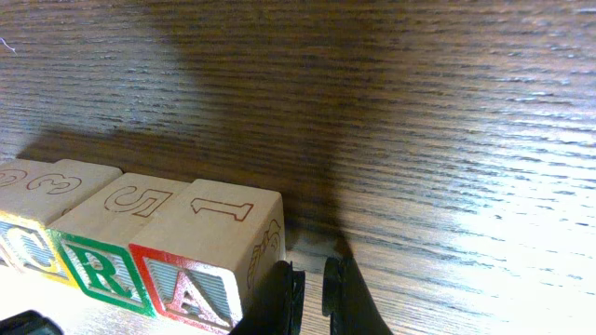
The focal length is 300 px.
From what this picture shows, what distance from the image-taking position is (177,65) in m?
0.079

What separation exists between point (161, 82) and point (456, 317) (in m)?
0.113

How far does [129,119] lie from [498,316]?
126mm

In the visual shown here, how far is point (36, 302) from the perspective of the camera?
0.208 m

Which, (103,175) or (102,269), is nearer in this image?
(102,269)

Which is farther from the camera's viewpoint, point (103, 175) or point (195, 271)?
point (103, 175)

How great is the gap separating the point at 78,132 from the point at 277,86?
0.078m

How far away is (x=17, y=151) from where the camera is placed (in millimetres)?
122

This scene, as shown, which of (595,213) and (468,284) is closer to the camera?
(595,213)

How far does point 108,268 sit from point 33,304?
0.644ft

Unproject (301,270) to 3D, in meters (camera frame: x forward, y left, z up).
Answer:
(0.104, -0.002, -0.036)

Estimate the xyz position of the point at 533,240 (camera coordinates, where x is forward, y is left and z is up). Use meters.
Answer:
(0.073, -0.058, -0.018)

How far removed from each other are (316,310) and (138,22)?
109 mm

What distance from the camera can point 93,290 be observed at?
0.092m

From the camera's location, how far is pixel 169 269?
74 millimetres

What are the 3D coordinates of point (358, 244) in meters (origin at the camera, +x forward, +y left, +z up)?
(0.091, -0.019, -0.023)

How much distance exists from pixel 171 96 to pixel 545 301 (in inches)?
4.57

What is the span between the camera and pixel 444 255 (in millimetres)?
83

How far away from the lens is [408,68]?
0.205ft

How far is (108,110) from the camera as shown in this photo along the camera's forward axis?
9.5 centimetres

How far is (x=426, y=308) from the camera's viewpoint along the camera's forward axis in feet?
0.313
